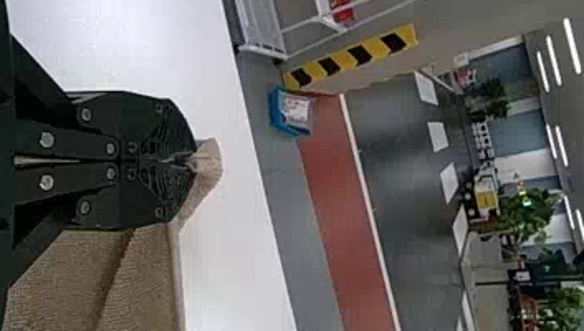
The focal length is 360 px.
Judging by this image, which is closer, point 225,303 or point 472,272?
point 225,303

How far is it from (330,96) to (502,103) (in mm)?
12197

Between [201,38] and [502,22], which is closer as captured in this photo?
[201,38]

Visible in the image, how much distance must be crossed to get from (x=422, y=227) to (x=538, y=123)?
1078.2cm

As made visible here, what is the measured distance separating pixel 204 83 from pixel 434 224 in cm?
501.5

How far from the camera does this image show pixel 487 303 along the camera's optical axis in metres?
6.795

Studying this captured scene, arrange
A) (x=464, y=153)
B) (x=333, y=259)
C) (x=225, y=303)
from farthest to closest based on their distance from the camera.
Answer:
(x=464, y=153) → (x=333, y=259) → (x=225, y=303)

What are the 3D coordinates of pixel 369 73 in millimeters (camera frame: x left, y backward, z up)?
(-488, -2211, 576)

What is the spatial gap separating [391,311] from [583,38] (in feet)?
20.288

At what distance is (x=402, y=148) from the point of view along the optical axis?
4255mm

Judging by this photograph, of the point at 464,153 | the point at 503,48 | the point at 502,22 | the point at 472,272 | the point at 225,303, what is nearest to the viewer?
the point at 225,303

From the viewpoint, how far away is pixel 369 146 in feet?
10.797

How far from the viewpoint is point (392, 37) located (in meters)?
1.792

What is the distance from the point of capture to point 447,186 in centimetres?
636.6

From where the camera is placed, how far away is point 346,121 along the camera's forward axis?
2.923 metres

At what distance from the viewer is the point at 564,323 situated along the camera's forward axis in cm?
945.2

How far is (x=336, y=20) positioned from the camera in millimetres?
1755

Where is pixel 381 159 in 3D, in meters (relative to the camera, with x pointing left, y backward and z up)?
(-0.880, -3.481, 0.058)

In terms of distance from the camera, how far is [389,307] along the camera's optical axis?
9.395 feet

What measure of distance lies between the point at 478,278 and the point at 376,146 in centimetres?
392.0

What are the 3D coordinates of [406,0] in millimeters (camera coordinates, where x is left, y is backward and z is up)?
(-561, -1712, 811)

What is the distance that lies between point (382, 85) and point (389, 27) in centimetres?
244.2

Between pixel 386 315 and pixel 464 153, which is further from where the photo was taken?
pixel 464 153
